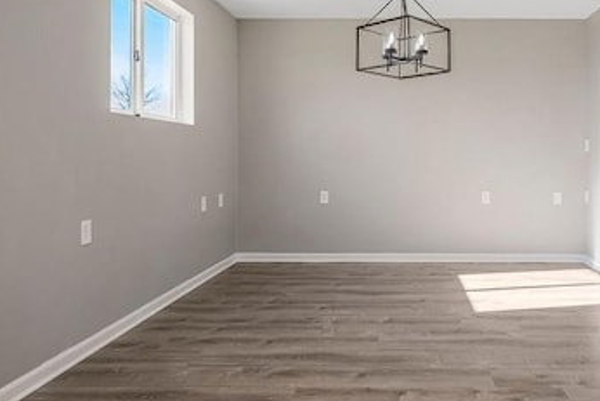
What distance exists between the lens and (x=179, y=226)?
4.93 metres

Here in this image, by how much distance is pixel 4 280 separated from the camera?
9.49 feet

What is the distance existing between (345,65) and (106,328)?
3.49 meters

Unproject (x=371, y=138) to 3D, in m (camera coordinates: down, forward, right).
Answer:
(-0.63, 6.16, 0.73)

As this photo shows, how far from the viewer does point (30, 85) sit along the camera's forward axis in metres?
3.01

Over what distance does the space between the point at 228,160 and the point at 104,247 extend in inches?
97.9

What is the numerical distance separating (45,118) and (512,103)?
170 inches

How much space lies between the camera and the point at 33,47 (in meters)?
3.04

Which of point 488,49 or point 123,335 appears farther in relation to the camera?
point 488,49

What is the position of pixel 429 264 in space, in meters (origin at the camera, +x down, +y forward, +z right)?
(0.62, 5.93, 1.26)

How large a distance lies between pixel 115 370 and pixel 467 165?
153 inches

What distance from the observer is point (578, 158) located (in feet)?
19.0

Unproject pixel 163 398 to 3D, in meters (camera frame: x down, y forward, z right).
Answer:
(0.86, 2.93, -0.58)

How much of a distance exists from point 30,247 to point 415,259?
3.89 meters

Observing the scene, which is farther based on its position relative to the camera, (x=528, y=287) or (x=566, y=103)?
(x=566, y=103)

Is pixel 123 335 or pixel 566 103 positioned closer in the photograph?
pixel 123 335

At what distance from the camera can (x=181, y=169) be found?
194 inches

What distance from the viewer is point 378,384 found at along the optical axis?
115 inches

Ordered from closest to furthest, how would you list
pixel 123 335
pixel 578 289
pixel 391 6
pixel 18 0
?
pixel 18 0
pixel 123 335
pixel 578 289
pixel 391 6

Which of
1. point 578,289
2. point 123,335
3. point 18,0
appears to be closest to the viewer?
point 18,0

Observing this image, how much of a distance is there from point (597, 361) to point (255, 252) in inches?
154

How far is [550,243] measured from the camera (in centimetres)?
591

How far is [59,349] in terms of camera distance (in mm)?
3337
